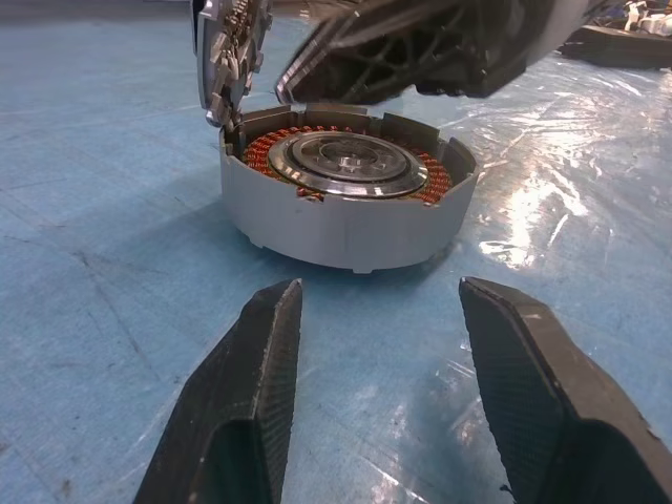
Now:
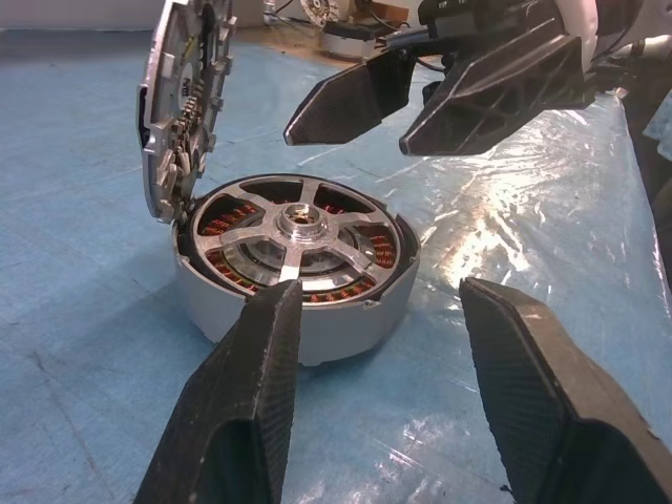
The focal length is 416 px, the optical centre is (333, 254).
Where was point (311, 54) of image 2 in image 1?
hidden
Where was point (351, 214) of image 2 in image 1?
moved
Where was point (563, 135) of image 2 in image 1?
[616, 104]
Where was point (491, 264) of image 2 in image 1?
[546, 207]
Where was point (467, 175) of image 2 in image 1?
[516, 132]
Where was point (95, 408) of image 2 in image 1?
[138, 302]
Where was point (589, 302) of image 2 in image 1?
[656, 248]
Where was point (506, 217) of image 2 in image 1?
[560, 169]
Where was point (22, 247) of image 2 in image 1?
[68, 166]
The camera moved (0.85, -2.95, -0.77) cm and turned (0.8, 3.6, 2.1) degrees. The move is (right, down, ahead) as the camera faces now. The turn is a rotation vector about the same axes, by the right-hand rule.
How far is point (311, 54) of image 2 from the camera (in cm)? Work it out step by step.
Match in image 1: hidden, so can't triangulate
Depth ≈ 68.7 cm
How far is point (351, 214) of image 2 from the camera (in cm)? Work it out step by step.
Match in image 1: it moved, so can't triangulate
Depth ≈ 17.3 cm
